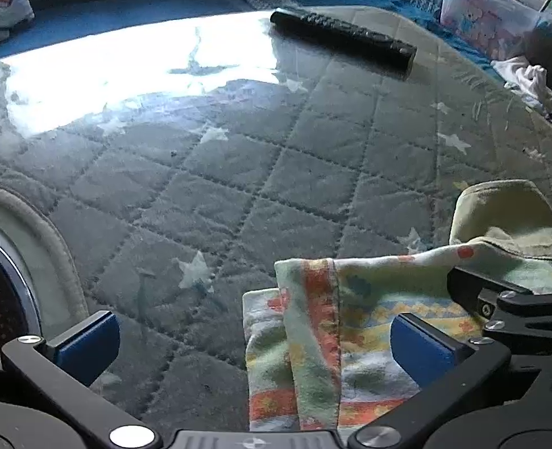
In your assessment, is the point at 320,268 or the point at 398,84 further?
the point at 398,84

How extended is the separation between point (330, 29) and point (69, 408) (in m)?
0.445

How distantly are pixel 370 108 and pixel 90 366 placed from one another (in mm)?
304

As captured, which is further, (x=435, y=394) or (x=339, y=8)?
(x=339, y=8)

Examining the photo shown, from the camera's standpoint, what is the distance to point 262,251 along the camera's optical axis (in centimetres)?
23.2

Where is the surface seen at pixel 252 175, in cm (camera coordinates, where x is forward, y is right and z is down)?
(27.3, -1.5, -3.2)

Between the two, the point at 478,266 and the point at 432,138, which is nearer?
the point at 478,266

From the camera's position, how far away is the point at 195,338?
0.192 meters

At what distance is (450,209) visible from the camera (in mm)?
271

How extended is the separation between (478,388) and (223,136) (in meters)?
0.255

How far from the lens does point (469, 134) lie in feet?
1.113

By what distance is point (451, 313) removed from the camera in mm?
191

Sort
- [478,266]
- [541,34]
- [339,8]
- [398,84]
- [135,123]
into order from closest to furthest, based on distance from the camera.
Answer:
[478,266]
[135,123]
[398,84]
[339,8]
[541,34]

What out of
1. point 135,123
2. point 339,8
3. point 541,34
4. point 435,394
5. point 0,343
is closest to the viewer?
point 435,394

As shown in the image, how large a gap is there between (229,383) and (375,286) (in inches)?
3.21

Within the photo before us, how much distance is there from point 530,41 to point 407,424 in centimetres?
144.3

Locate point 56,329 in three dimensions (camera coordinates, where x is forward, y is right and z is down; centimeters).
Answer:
(18.3, -10.7, 5.2)

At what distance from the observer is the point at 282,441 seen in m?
0.061

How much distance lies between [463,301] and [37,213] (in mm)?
246

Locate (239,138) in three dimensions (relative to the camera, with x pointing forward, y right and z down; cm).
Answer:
(29.8, -2.6, -6.1)

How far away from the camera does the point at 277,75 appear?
1.203 feet

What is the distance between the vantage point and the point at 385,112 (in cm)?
34.5

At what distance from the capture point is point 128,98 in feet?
1.053
